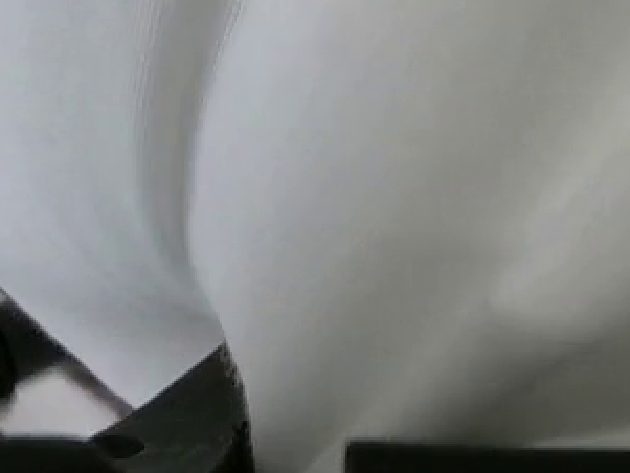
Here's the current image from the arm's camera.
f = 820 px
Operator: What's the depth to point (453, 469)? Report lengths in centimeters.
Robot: 3.4
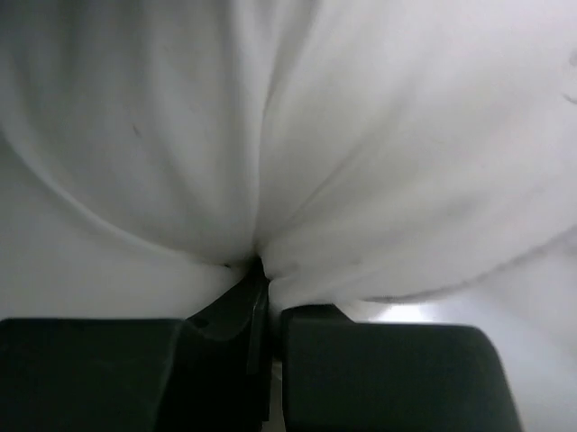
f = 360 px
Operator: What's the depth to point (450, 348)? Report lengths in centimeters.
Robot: 3.1
